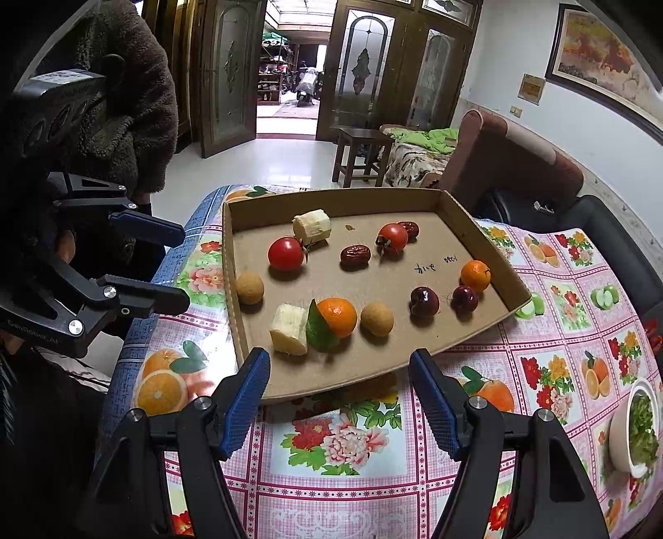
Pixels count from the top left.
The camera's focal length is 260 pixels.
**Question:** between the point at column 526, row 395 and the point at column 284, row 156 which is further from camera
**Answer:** point at column 284, row 156

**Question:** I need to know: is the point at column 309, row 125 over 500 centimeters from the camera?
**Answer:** no

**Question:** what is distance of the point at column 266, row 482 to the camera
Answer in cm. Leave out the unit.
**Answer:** 13

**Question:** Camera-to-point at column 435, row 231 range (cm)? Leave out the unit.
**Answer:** 32

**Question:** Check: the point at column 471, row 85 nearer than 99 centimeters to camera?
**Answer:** no

